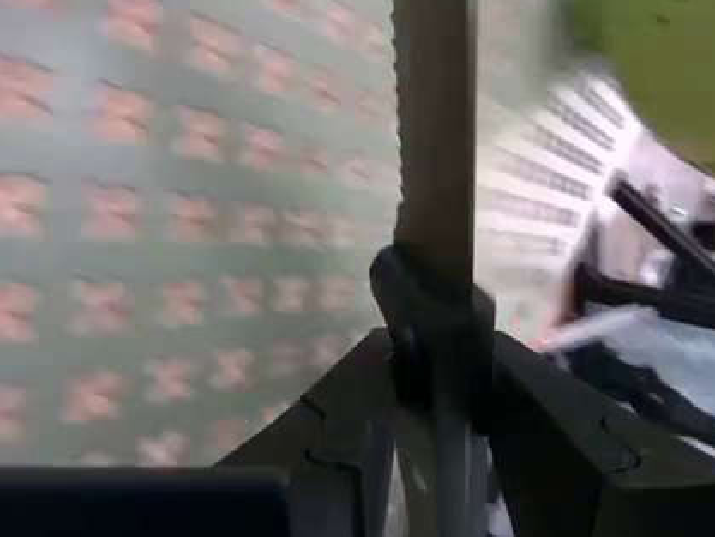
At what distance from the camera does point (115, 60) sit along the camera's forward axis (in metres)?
0.064

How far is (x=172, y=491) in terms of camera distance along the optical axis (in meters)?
0.035

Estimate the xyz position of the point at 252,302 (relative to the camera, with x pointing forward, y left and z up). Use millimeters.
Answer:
(89, 16, -5)

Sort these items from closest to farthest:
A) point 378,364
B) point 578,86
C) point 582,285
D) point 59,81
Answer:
point 59,81 < point 378,364 < point 578,86 < point 582,285

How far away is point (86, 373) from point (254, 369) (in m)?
0.028

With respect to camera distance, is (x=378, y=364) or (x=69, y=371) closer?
(x=69, y=371)

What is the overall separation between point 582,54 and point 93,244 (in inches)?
6.59

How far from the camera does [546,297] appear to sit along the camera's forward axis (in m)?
0.206

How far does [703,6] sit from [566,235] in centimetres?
9.7

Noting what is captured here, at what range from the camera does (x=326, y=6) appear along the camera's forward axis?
87 millimetres

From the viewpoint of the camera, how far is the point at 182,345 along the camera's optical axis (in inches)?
3.14

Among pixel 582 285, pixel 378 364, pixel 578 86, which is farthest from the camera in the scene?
pixel 582 285

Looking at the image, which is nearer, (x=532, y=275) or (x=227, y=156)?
(x=227, y=156)

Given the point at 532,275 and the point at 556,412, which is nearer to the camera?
the point at 556,412

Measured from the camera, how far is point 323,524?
0.154 feet

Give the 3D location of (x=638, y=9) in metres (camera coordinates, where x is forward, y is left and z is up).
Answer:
(0.142, -0.074, 0.068)

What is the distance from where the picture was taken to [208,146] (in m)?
0.076

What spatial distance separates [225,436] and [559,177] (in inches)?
5.72

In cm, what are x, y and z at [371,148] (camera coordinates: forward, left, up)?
(10.4, -0.3, 2.2)

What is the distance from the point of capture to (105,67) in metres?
0.063

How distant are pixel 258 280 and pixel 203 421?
0.075 feet

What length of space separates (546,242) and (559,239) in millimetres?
12

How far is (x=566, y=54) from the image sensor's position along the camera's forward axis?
6.61 inches
